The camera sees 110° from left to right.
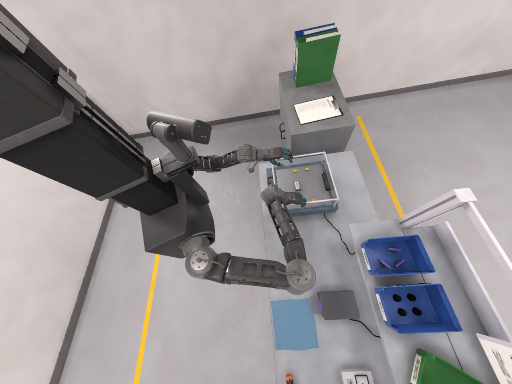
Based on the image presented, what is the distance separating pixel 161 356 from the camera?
5.261ft

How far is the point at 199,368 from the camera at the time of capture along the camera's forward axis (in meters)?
1.527

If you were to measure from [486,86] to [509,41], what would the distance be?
1.553 ft

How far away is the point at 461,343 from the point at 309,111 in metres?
1.372

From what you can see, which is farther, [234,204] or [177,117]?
[234,204]

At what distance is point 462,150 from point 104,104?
4.331 metres

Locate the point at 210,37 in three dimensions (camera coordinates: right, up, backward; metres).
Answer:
(-0.451, 1.530, -1.787)

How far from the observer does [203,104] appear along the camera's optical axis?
2.446 m

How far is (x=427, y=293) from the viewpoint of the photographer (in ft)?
1.984

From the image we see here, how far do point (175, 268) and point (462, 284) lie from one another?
2092 mm

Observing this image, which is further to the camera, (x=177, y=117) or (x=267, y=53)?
(x=267, y=53)

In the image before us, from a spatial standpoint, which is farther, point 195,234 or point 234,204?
point 234,204

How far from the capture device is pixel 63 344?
1.698 m

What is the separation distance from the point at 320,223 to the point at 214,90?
2081 mm

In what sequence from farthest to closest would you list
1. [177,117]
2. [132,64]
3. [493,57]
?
[493,57] → [132,64] → [177,117]

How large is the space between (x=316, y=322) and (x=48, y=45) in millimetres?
3261

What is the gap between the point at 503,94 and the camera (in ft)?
7.302

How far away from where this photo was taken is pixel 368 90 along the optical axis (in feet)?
7.928

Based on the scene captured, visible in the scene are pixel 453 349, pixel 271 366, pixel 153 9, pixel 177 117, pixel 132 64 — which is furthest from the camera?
pixel 132 64

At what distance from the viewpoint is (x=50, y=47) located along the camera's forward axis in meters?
1.777

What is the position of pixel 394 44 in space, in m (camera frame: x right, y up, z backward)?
(1.493, 1.591, -1.946)

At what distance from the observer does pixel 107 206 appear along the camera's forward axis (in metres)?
2.310

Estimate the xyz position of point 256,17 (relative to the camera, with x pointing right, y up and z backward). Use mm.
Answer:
(5, 1619, -1674)
